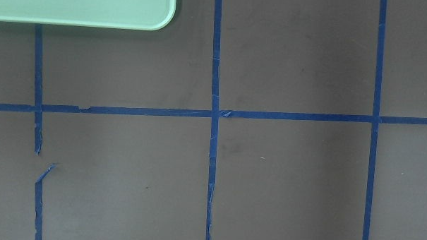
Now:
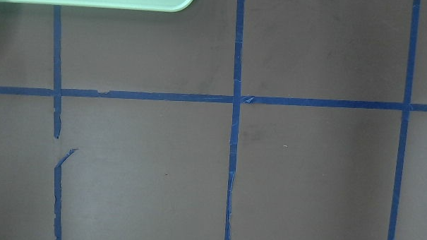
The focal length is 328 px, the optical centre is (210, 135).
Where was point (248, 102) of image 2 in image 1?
[226, 116]
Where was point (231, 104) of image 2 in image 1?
[209, 118]
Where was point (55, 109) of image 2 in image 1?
[36, 125]
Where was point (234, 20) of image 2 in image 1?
[211, 38]
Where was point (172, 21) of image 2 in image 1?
[152, 39]
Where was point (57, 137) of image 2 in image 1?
[38, 152]
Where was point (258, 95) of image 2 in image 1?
[236, 109]
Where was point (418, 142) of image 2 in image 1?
[387, 152]
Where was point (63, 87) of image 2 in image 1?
[44, 103]
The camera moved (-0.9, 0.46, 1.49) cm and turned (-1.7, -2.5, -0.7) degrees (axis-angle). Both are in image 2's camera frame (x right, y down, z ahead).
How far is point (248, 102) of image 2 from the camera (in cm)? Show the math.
Same point in image 1: (226, 116)
Lens distortion: small
Without the rotation = (226, 116) rotated by (1.7, 2.5, 0.7) degrees = (241, 106)
Parallax in x = 241 − 248 = -7 px, too small to triangulate
Depth by eye ≈ 45.0 cm
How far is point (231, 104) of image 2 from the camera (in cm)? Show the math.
Same point in image 1: (209, 118)
Lens distortion: small
Without the rotation = (209, 118) rotated by (1.7, 2.5, 0.7) degrees = (224, 108)
Parallax in x = 224 − 231 = -7 px, too small to triangulate
Depth by eye ≈ 45.0 cm
